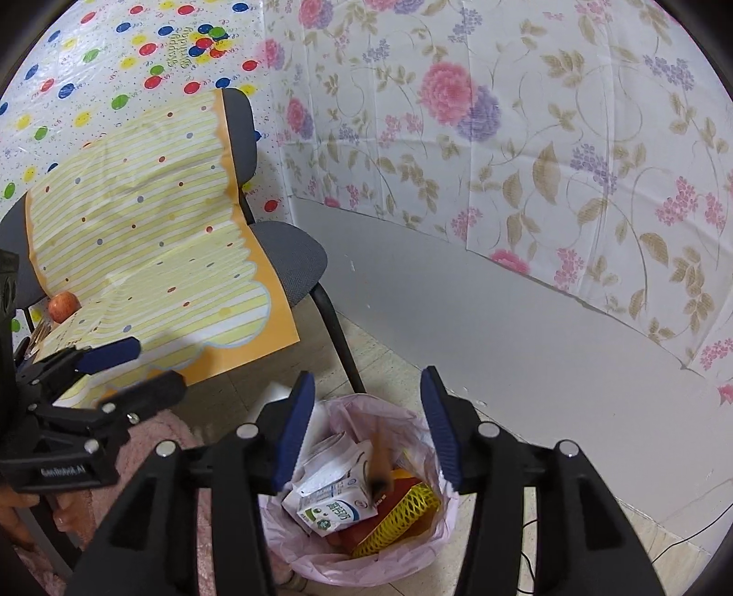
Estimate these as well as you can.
- Pixel (497, 293) is it farther from camera than pixel (361, 332)? Answer yes or no.
= No.
- Which one's further back, pixel (254, 183) or pixel (457, 279)?
= pixel (254, 183)
- how much farther is pixel (386, 300) compared to pixel (489, 210)
Give it in cm.
= 35
- What's the depth to pixel (318, 290), in cm?
= 35
- How far is pixel (318, 290) located from pixel (497, 293), in cm?
= 31
